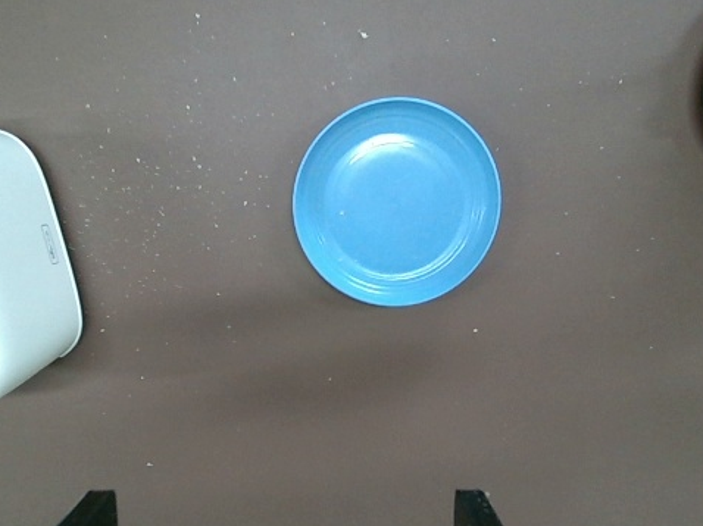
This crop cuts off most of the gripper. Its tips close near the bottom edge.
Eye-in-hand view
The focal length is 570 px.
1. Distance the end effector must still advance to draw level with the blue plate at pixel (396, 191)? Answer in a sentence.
In the gripper's forward direction, the gap from the tips to the blue plate at pixel (396, 191) measures 40.1 centimetres.
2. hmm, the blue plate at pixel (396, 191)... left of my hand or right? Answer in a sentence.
To bring the tool in line with the blue plate at pixel (396, 191), nudge it right.
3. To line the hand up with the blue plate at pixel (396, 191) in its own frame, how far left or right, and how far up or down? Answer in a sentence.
The in-plane displacement from the gripper axis to the blue plate at pixel (396, 191) amounts to 8.0 centimetres to the right and 12.0 centimetres up.
